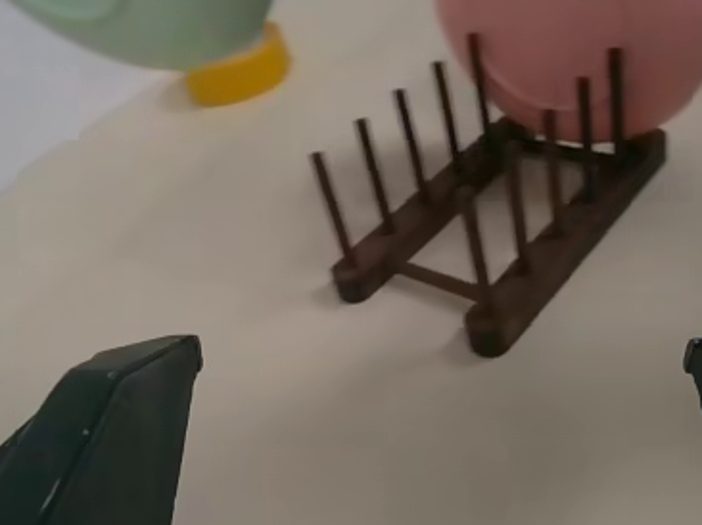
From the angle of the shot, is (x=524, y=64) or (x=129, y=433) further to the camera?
(x=524, y=64)

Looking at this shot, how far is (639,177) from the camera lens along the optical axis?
0.433m

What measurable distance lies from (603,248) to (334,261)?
0.505 ft

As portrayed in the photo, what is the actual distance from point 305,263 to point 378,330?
0.082 meters

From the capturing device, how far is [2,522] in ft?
0.201

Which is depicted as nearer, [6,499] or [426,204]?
[6,499]

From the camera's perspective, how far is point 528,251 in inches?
14.81

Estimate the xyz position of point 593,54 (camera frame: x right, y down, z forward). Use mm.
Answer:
(131, -112, 407)

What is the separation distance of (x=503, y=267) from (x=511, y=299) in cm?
4.6

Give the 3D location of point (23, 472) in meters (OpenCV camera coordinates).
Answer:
(-0.028, 0.018, 0.066)

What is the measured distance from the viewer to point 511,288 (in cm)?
37.1

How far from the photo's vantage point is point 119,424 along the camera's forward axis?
0.075m

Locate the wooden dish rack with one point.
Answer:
(491,227)

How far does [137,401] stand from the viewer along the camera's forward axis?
3.16 inches

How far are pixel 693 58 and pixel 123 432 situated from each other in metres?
0.397

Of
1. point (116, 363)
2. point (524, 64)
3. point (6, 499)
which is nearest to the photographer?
point (6, 499)

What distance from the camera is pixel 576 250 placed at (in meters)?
0.390

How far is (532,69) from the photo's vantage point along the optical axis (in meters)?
0.433
